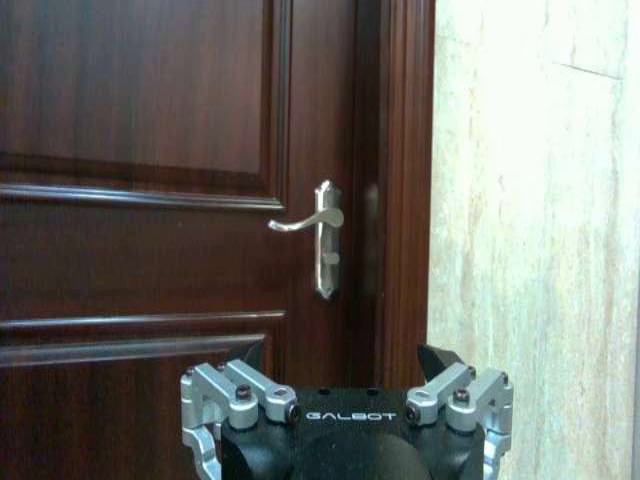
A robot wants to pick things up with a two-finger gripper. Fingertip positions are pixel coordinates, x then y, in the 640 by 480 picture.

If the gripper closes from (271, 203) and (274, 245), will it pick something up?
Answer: No

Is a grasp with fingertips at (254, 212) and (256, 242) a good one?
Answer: No

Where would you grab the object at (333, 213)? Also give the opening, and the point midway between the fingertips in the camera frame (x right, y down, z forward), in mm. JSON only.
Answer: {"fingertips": [[302, 208], [303, 237]], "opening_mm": 34, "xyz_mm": [-36, -24, 516]}

